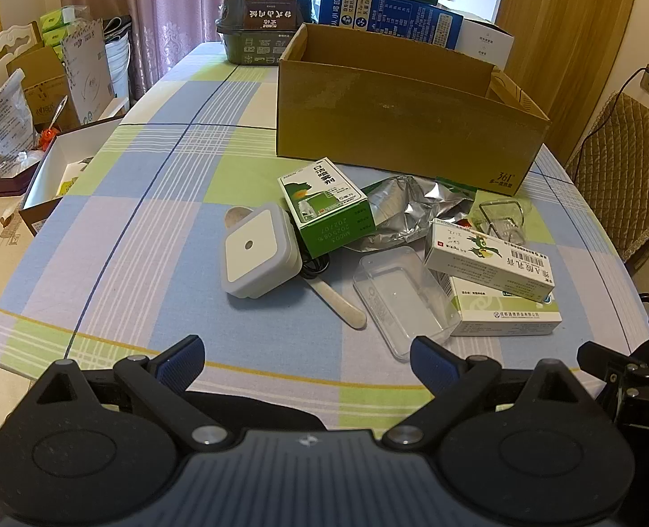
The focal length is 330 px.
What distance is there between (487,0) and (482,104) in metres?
0.675

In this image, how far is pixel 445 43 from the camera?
0.537 meters

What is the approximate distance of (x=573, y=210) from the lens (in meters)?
0.440

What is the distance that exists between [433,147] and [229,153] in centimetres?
25.5

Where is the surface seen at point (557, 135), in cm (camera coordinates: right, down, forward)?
(83.0, -44.6, 90.5)

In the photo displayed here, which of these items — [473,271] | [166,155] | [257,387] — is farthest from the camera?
[166,155]

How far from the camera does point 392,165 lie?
39.8cm

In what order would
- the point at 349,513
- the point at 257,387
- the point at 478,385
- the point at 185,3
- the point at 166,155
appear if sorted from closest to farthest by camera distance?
1. the point at 349,513
2. the point at 478,385
3. the point at 257,387
4. the point at 166,155
5. the point at 185,3

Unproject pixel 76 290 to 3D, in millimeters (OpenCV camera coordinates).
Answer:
(-234, 26, 252)

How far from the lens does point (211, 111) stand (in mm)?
462

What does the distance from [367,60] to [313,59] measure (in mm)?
88

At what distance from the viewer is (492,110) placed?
1.048 feet

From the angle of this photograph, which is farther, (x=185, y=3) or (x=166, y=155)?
(x=185, y=3)

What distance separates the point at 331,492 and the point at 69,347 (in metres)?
0.283

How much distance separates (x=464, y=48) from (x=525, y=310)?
1.895ft

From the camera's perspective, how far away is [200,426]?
0.061m

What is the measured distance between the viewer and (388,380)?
0.819 feet

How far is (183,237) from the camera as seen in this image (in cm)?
30.7

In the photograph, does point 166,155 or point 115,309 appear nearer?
point 115,309

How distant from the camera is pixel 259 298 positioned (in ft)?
0.915

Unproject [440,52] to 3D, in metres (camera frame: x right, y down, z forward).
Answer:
(0.194, -0.344, 0.444)

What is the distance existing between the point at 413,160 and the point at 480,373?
0.350 meters

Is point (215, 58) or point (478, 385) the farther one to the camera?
point (215, 58)
